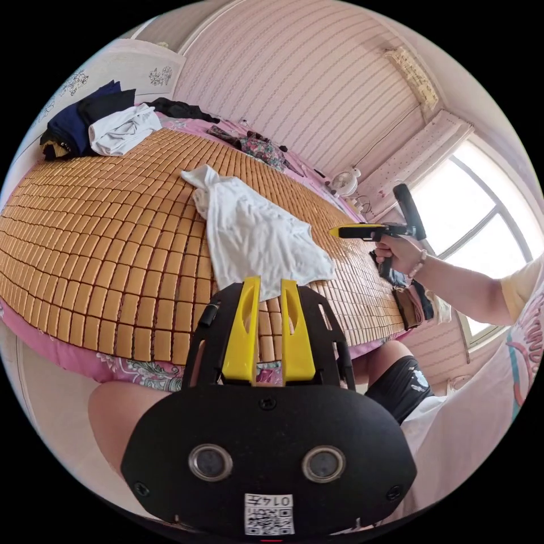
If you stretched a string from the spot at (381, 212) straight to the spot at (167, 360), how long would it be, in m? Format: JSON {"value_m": 2.180}
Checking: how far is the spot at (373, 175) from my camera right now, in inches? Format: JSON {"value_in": 65.2}
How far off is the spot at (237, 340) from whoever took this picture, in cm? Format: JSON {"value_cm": 7.3}
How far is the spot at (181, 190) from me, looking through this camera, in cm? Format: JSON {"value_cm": 27.5}
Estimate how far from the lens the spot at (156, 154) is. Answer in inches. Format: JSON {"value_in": 11.2}
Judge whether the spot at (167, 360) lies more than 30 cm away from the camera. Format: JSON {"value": false}
